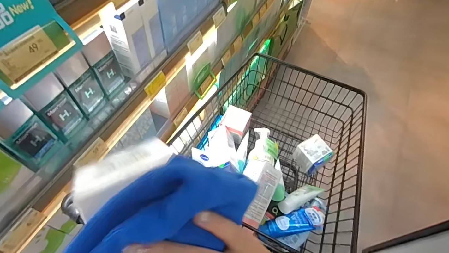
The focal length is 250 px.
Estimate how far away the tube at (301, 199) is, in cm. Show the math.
Edge pixels: (280, 211), (318, 187)
Actual size: about 12.3 cm
Size in the image = sqrt((318 - 280)^2 + (211 - 187)^2) = 45 px
Distance from the camera = focal length * actual size / size in the image = 250 * 12.3 / 45 = 68.3 cm
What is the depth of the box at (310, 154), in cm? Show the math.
Edge pixels: (297, 165), (325, 142)
Actual size: about 11.0 cm
Size in the image = sqrt((325 - 297)^2 + (165 - 142)^2) = 36 px
Distance from the camera = focal length * actual size / size in the image = 250 * 11.0 / 36 = 76.4 cm
